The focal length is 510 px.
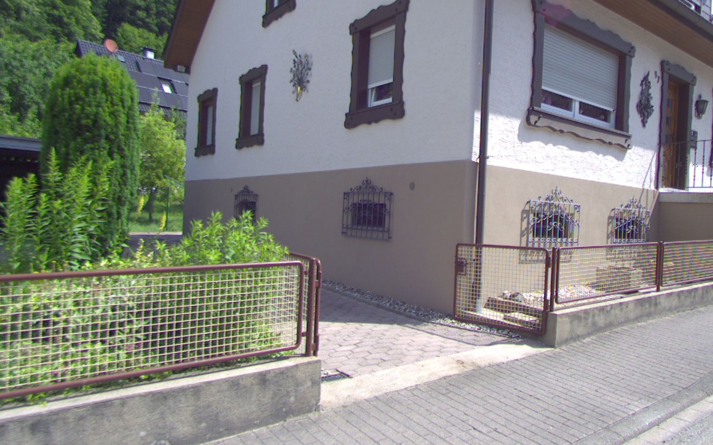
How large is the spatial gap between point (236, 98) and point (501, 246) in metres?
8.23

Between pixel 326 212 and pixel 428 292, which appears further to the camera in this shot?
pixel 326 212

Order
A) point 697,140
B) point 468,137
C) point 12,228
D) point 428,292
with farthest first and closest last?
point 697,140 > point 428,292 > point 468,137 > point 12,228

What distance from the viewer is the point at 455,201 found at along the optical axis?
628cm

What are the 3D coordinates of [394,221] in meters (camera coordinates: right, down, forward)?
(0.55, -0.01, 7.25)

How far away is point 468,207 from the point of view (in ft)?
20.2

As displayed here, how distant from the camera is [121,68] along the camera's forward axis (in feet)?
16.7

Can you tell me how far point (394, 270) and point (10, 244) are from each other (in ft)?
14.7

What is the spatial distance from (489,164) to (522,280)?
161cm

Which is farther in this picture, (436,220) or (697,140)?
(697,140)

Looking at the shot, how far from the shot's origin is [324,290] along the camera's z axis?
7806 millimetres

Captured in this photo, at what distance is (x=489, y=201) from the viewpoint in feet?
20.9

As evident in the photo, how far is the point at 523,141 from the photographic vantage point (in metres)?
6.74

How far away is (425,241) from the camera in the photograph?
672 cm

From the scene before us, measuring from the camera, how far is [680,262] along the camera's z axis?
7079 mm

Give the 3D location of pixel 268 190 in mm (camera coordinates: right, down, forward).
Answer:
(-1797, -638, 10709)

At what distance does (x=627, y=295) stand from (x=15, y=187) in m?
6.53

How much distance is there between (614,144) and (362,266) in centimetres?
448

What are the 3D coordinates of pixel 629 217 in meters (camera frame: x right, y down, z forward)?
(4.54, -0.09, 8.23)

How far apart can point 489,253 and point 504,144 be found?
1.47 m

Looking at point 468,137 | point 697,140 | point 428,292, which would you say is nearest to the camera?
point 468,137

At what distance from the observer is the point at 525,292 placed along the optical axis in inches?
250

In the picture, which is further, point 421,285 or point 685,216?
point 685,216
